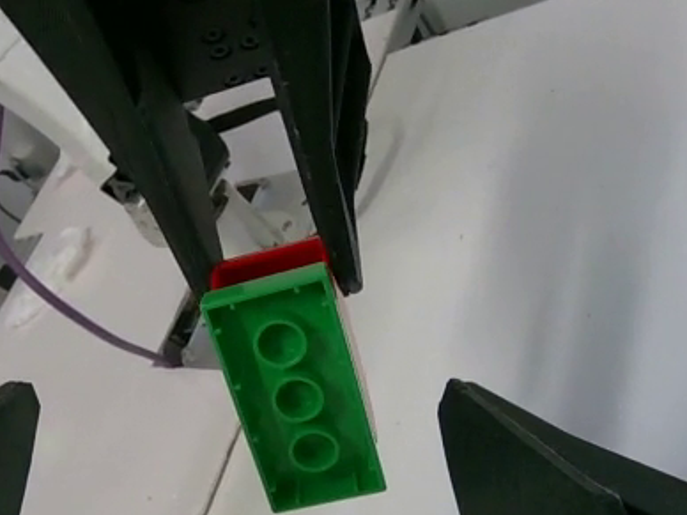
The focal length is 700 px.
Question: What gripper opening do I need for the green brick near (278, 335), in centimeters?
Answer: I'd put it at 3.2 cm.

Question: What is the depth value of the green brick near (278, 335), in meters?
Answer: Looks like 0.173 m.

